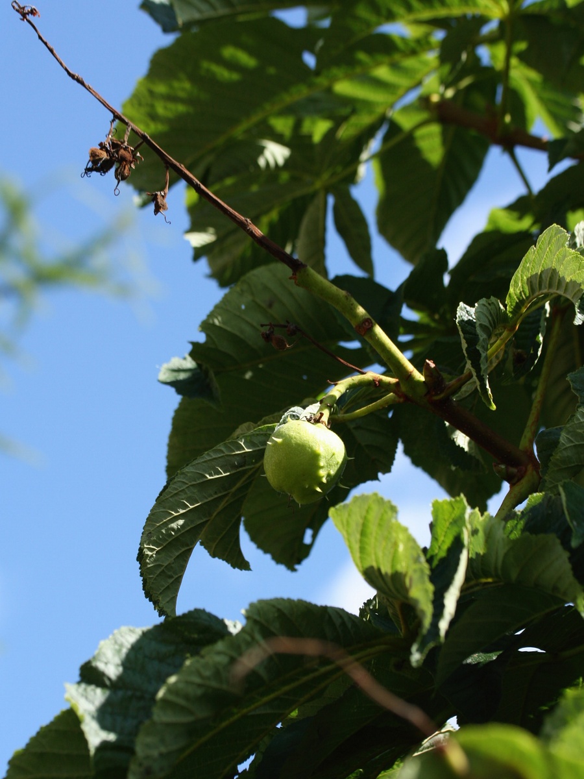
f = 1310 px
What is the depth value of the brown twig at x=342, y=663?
54.0 cm
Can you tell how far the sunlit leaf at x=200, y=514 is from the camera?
63.2 cm
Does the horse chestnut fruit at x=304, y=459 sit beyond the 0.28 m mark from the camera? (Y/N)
Y
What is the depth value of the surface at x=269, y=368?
83.1 cm
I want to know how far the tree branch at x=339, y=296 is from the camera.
57.2 cm
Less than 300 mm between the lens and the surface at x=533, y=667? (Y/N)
N
